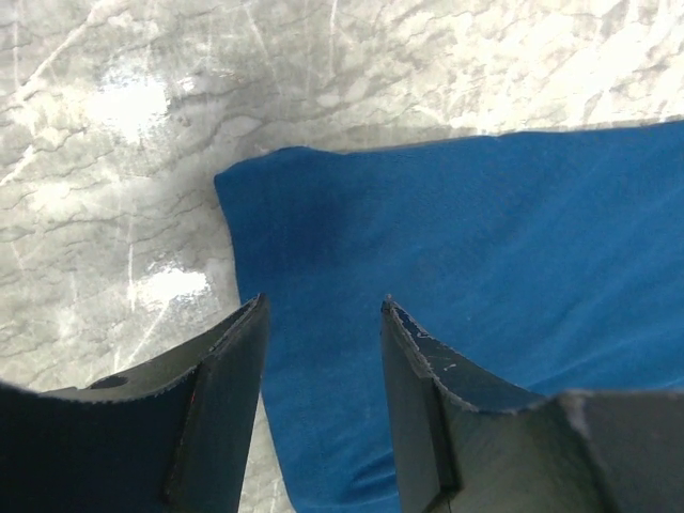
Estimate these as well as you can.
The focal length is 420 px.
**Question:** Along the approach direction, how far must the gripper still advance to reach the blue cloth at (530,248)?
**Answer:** 76 millimeters forward.

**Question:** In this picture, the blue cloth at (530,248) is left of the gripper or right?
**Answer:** That's right.

